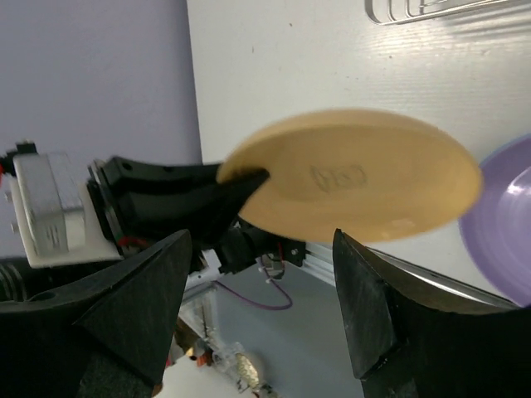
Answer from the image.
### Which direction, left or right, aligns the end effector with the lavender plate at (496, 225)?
Right

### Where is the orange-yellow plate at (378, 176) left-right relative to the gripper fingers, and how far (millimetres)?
Right: 90 mm

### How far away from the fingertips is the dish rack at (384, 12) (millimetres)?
398 mm

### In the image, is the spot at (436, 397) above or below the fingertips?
Below

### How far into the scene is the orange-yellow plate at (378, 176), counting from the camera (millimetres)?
262 mm

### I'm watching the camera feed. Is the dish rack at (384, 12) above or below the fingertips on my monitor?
Above

